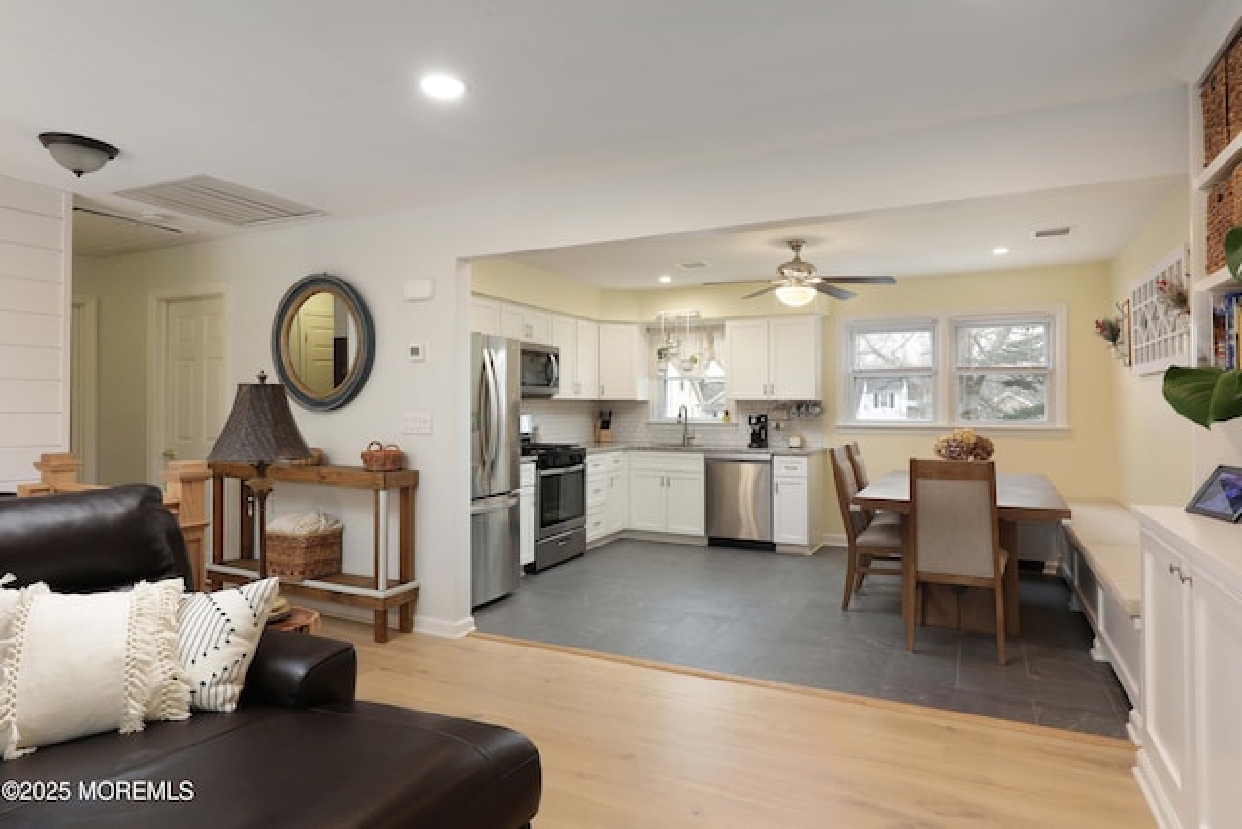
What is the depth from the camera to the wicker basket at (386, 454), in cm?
395.3
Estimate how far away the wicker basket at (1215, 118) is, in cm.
221.3
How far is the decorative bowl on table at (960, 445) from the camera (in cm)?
434.6
